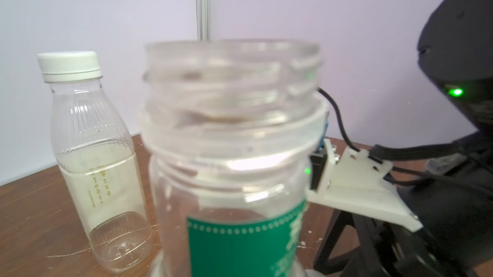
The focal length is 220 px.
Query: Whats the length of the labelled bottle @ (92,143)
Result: Approximately 7.9 inches.
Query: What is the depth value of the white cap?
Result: I'd say 6.3 inches.
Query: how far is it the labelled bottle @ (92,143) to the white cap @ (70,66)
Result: 2.2 inches
